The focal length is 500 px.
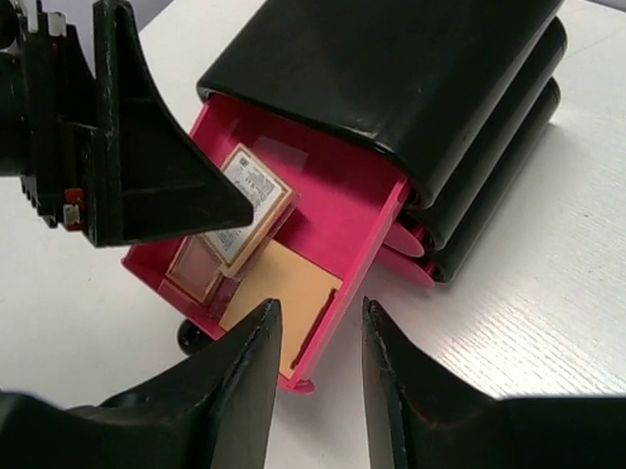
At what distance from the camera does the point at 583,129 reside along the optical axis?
0.433 metres

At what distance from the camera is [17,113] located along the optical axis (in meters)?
0.220

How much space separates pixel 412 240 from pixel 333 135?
0.308ft

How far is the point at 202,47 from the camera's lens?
0.679 metres

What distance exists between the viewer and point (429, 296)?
410 millimetres

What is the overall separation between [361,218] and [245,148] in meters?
0.099

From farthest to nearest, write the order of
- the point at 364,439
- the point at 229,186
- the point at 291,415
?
the point at 291,415 > the point at 364,439 > the point at 229,186

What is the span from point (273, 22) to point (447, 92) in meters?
0.139

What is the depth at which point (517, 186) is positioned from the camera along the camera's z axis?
16.91 inches

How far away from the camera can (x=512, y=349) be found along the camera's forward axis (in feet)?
1.206

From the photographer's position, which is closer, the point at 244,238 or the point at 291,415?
the point at 244,238

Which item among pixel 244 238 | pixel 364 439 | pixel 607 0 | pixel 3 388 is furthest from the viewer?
pixel 3 388

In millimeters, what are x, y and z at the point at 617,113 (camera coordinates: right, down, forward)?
(273, -109, 429)

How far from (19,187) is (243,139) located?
445 mm

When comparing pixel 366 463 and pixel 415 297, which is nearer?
pixel 366 463

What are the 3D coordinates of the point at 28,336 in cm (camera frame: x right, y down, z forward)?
(-30.7, 11.1, 54.5)

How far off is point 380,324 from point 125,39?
0.159 m

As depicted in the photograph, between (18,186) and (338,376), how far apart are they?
0.523 metres

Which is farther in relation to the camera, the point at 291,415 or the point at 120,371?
the point at 120,371

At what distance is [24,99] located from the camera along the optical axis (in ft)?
0.720

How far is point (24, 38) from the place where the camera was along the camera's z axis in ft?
0.684

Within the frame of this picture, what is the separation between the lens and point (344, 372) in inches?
15.95

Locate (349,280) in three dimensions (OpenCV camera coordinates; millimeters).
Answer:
(21, 26, 282)
